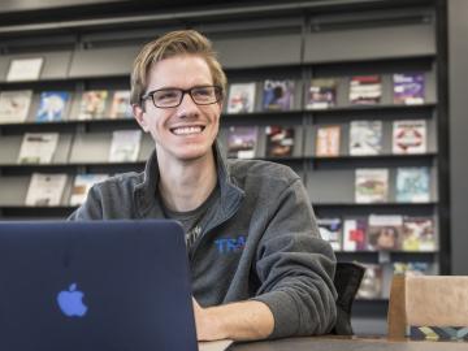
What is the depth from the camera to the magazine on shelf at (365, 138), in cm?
406.2
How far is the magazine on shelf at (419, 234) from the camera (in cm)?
398.3
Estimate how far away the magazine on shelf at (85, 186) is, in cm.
457.4
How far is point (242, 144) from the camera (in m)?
4.25
